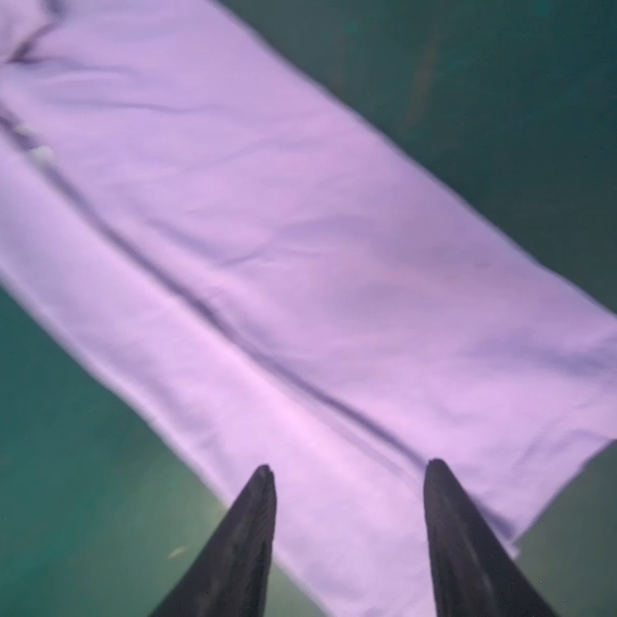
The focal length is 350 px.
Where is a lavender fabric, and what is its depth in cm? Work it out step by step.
Pixel: (270, 281)
Edges: (90, 372), (352, 112)
Apparent size = sqrt((352 - 90)^2 + (372 - 112)^2) = 369 px
True size: about 21.8 cm
Depth = focal length * true size / apparent size = 350 * 21.8 / 369 = 20.7 cm
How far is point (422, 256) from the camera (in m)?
0.18
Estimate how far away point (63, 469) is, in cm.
22.2
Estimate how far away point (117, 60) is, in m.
0.22
